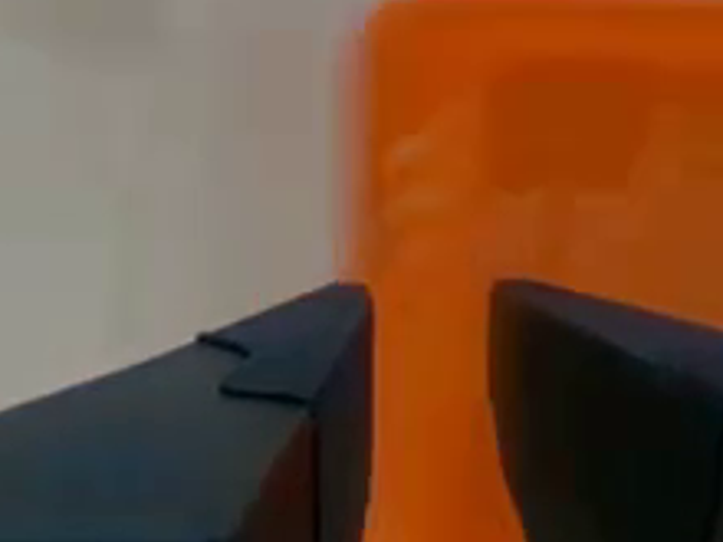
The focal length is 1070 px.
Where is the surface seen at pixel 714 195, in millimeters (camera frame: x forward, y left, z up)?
(168, -55, 12)

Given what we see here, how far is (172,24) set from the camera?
0.556ft

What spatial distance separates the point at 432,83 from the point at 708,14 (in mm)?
43

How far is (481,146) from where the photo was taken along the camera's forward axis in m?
0.170

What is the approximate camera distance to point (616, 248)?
0.172 meters

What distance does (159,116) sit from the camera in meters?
0.175

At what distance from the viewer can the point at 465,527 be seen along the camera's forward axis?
0.629ft

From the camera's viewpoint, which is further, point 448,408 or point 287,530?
point 448,408

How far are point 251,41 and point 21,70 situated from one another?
0.040 metres

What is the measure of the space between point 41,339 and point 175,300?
26 millimetres

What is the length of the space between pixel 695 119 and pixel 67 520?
142mm

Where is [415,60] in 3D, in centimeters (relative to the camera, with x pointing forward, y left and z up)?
(16.8, -0.8, 3.4)

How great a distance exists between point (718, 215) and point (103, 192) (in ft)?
0.330

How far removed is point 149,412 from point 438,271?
11.8cm

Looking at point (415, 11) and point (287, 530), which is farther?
point (415, 11)

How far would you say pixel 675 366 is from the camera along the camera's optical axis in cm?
7.2

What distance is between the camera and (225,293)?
0.607 ft

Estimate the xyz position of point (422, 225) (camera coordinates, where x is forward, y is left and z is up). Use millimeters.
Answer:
(176, -10, 8)

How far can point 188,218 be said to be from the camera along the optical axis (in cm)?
18.1

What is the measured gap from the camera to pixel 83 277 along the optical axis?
0.610 ft
